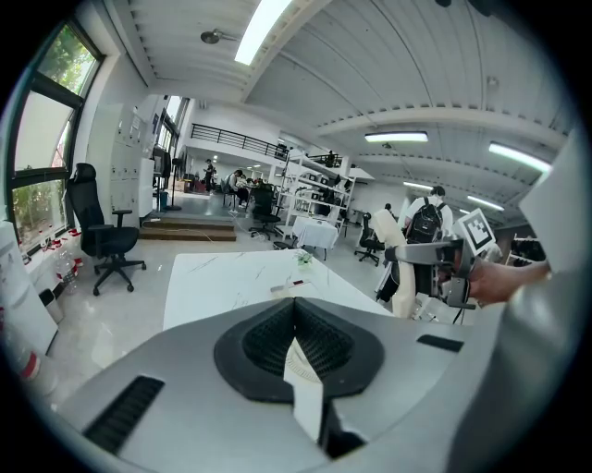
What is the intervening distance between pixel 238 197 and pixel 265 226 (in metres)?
1.800

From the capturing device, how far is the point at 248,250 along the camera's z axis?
2.303m

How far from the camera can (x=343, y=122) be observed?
2464 mm

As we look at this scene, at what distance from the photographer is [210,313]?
12.31 inches

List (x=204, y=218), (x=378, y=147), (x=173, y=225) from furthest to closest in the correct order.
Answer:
(x=378, y=147) → (x=204, y=218) → (x=173, y=225)

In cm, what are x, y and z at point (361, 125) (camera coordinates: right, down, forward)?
(131.0, -216.4, 219.5)

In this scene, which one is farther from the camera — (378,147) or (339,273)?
(378,147)

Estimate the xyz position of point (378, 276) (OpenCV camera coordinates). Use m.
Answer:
(1.639, 0.839, 2.431)

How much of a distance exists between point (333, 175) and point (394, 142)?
1.787 meters

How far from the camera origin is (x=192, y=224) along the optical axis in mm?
2235

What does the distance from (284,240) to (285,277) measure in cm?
250.8

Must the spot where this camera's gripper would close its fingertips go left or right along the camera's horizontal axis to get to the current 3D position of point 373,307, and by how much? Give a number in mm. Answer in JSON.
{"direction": "right", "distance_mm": 305}

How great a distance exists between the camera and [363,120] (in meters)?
2.100

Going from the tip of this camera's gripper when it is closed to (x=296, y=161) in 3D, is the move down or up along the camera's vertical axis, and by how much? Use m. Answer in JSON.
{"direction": "up", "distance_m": 1.764}

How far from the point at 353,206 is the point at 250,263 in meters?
5.672

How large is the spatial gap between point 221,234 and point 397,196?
605.8 centimetres

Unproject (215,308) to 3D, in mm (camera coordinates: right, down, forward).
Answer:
(-225, 210, 335)

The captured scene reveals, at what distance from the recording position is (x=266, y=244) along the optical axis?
2.758 m

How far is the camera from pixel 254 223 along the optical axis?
11.187ft

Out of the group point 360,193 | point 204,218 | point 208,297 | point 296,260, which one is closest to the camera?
point 208,297

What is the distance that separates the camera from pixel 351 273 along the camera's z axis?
235.7 centimetres

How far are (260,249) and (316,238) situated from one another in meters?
1.023

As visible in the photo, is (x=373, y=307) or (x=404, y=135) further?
(x=404, y=135)

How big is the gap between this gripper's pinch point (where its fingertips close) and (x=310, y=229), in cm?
222.8

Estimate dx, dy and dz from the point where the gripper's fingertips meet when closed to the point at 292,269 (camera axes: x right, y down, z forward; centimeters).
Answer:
(-1.9, 11.3, 53.4)

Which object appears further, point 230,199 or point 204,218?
point 230,199

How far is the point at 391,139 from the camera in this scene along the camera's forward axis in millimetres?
1950
